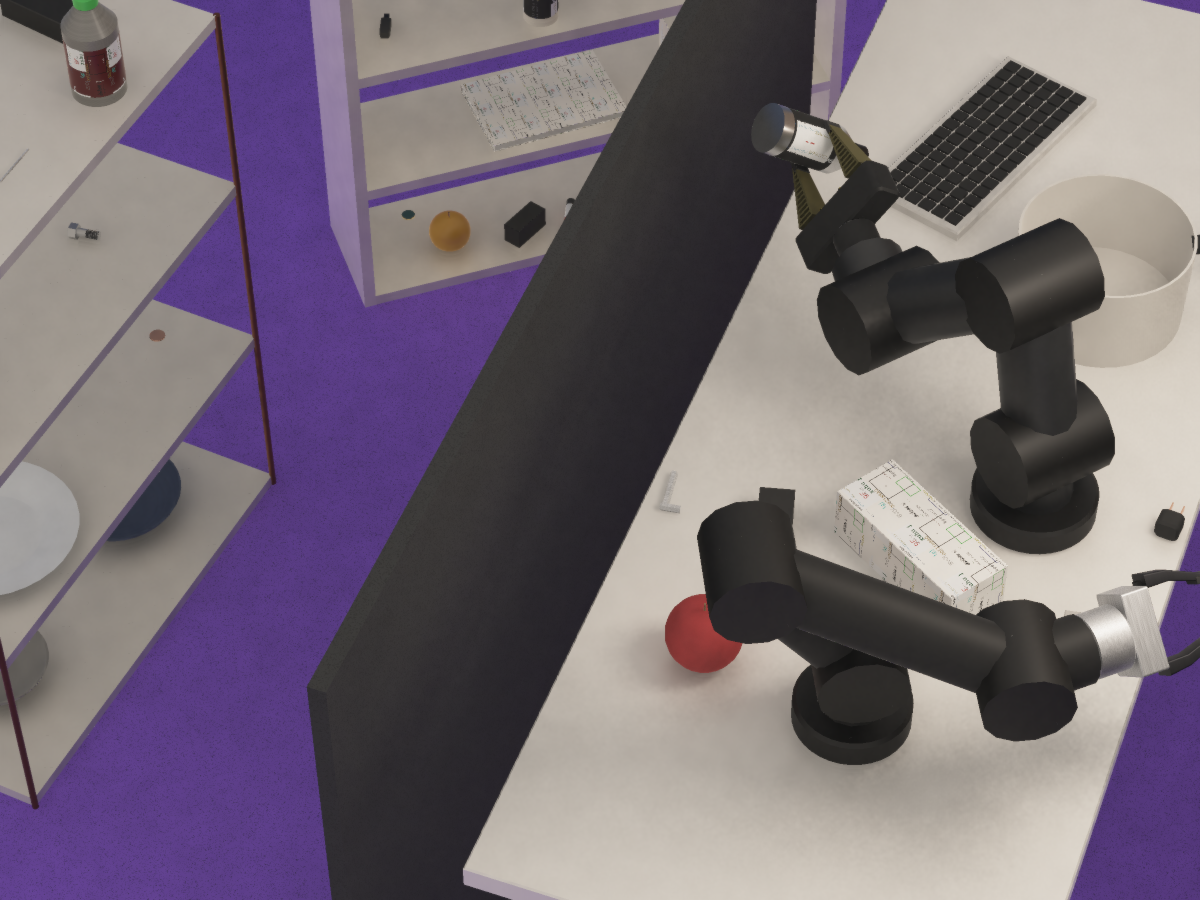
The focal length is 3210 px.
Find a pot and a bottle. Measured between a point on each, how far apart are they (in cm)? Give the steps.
Pot: pixel (1131, 259), depth ≈ 374.0 cm
Bottle: pixel (795, 138), depth ≈ 355.5 cm
Gap across the image ≈ 42.1 cm
Depth gap = 374.0 − 355.5 = 18.5 cm
Total distance = √(gap across the image² + depth gap²) = √(42.1² + 18.5²) = 46.0 cm
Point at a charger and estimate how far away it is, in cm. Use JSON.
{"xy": [1169, 524], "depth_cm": 344.0}
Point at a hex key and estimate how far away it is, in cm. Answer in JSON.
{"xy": [668, 495], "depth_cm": 349.4}
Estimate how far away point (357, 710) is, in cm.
313.6
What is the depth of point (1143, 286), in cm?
371.0
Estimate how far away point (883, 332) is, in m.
3.394
